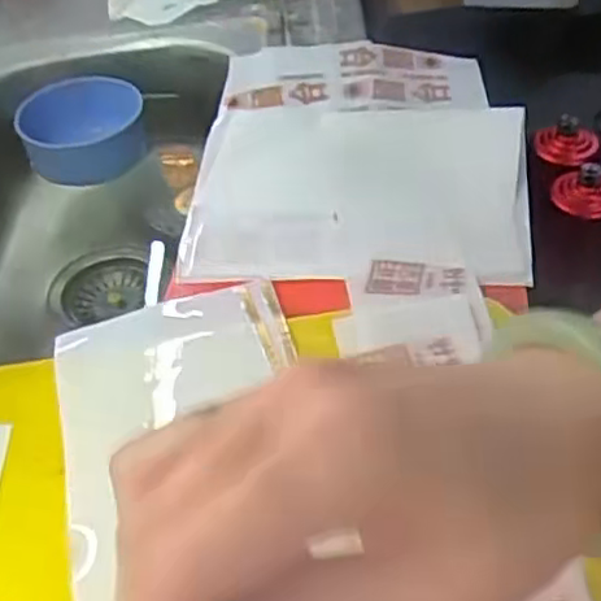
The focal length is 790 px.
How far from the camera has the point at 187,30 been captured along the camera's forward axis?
0.77 metres

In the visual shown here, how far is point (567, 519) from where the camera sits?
0.19 metres

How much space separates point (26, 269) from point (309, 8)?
1.193 ft

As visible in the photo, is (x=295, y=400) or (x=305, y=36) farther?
(x=305, y=36)

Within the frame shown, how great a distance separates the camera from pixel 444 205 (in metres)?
0.58

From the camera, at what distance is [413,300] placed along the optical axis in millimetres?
453

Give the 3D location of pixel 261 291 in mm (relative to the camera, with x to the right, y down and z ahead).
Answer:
(-23, -5, 471)

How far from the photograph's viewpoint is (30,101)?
2.351 feet

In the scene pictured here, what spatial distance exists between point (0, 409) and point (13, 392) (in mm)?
12

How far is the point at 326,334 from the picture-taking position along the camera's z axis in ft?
1.47

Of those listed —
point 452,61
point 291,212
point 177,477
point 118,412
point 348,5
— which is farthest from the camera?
point 348,5

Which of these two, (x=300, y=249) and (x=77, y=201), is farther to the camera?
(x=77, y=201)

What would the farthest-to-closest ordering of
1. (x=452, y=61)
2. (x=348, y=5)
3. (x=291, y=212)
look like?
1. (x=348, y=5)
2. (x=452, y=61)
3. (x=291, y=212)

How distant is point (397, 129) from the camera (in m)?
0.58

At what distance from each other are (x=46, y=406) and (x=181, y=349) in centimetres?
7.9

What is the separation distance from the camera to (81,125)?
740 millimetres

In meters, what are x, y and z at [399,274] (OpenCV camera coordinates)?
(0.060, -0.016, 0.476)

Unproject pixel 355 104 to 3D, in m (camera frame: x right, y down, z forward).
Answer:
(0.043, -0.154, 0.625)

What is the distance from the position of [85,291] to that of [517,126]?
38.0 cm

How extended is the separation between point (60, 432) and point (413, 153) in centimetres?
32.2

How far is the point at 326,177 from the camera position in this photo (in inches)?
22.87
